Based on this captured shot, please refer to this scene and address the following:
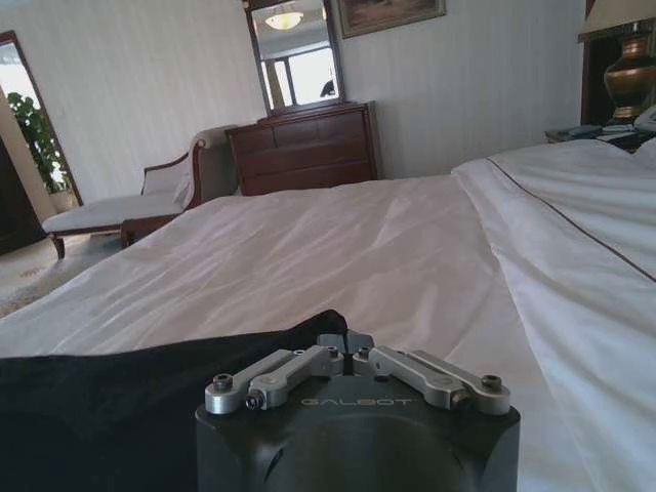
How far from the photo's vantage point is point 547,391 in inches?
17.71

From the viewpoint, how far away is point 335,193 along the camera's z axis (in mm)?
1490

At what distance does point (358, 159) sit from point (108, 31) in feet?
8.363

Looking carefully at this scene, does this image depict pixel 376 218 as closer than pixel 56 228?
Yes

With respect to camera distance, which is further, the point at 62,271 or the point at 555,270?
the point at 62,271

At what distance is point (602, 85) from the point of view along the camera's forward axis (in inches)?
107.98

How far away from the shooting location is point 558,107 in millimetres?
3020

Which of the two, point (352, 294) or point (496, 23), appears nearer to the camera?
point (352, 294)

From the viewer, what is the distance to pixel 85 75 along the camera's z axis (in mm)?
3710

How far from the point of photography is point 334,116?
9.654ft

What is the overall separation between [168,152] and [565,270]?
3.856 m

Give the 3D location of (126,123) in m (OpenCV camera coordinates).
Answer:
(-1.883, -1.202, 3.810)

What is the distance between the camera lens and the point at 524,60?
2.958 m

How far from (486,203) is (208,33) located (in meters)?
3.172

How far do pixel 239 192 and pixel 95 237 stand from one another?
5.872ft

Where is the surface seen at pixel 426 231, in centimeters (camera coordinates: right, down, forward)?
(23.9, -4.2, 93.2)

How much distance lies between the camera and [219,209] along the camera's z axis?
5.246 feet

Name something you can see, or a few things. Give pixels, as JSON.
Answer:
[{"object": "shirt", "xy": [122, 401]}]
